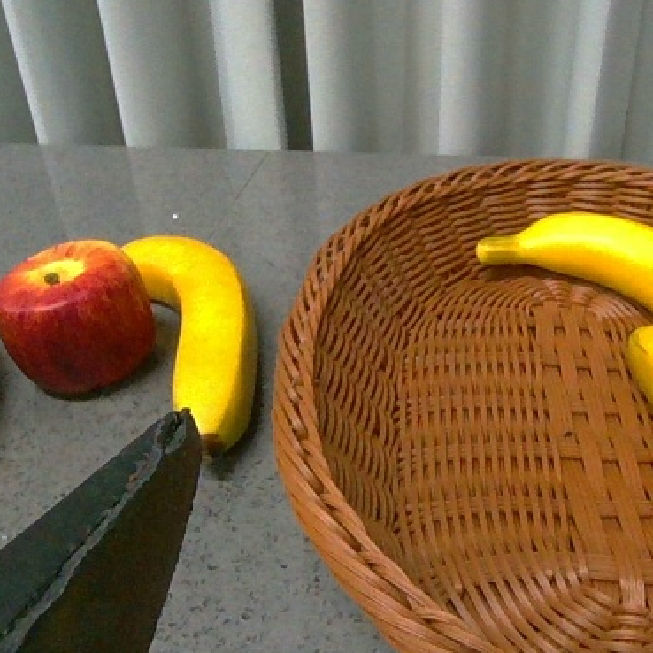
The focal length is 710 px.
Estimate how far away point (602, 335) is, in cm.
36.8
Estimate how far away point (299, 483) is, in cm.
21.7
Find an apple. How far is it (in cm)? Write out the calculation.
Location: (73, 312)
Opposite edges: (42, 250), (109, 385)
Apparent size = √((109 − 42)² + (385 − 250)²) = 151 px
Real size ≈ 7.3 cm
Distance = focal length × real size / apparent size = 710 × 7.3 / 151 = 34.3 cm
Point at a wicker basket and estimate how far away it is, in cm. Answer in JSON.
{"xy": [485, 480], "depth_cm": 28.4}
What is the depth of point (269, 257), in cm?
46.2
